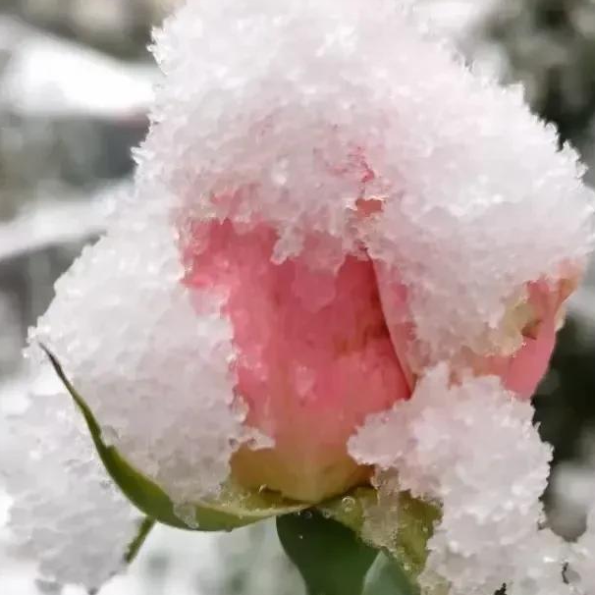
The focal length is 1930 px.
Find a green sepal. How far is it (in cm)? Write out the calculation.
Position in the image: (159, 500)
Edges: (40, 348), (246, 525)
Span in the image = √((246 − 40)² + (525 − 348)²) = 272 px
Physical span ≈ 2.6 cm
Distance from the camera = focal length × physical span ÷ span in the image = 1930 × 2.6 ÷ 272 = 18.4 cm
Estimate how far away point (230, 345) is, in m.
0.184
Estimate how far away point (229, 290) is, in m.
0.185
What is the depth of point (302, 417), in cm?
18.2
